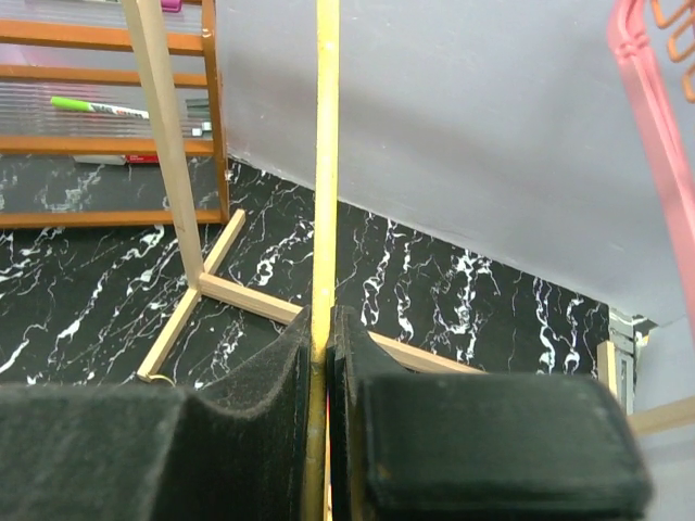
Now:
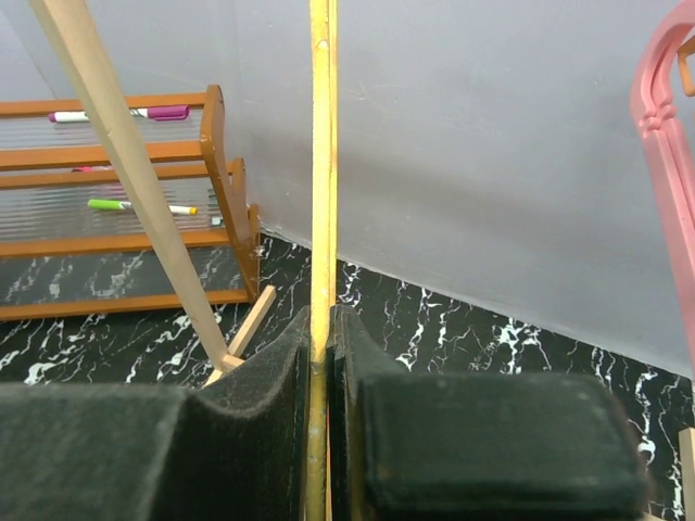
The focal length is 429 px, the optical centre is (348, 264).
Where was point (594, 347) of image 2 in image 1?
[535, 277]
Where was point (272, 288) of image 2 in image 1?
[242, 212]
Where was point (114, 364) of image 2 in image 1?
[77, 279]
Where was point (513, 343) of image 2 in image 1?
[468, 271]
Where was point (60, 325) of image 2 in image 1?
[9, 237]
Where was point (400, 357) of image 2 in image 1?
[369, 280]
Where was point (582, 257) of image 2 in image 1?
[537, 192]
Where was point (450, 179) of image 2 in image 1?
[429, 110]
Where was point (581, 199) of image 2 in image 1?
[544, 135]
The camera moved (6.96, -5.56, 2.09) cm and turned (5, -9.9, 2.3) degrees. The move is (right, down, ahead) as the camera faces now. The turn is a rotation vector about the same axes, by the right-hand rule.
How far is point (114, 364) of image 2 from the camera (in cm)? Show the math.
In image 1: (77, 279)
Lens distortion: small
Corrected for the turn = (77, 279) rotated by (-5, 9.9, -2.3) degrees = (171, 322)
Shift in x = 171 − 114 = 57 px
Pixels from centre = 171 − 348 = -177 px
Depth = (focal length × move right − pixels from centre × move ahead) ÷ shift = (429 × 6.96 − (-177) × 2.09) ÷ 57 = (2985.84 − (-369.93)) ÷ 57 = 3355.77 ÷ 57 = 58.9 cm
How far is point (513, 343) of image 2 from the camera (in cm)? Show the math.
In image 1: (468, 271)
Lens distortion: small
Corrected for the turn = (468, 271) rotated by (-5, 9.9, -2.3) degrees = (555, 304)
Shift in x = 555 − 513 = 42 px
Pixels from centre = 555 − 348 = 207 px
Depth = (focal length × move right − pixels from centre × move ahead) ÷ shift = (429 × 6.96 − 207 × 2.09) ÷ 42 = (2985.84 − 432.63) ÷ 42 = 2553.21 ÷ 42 = 60.8 cm
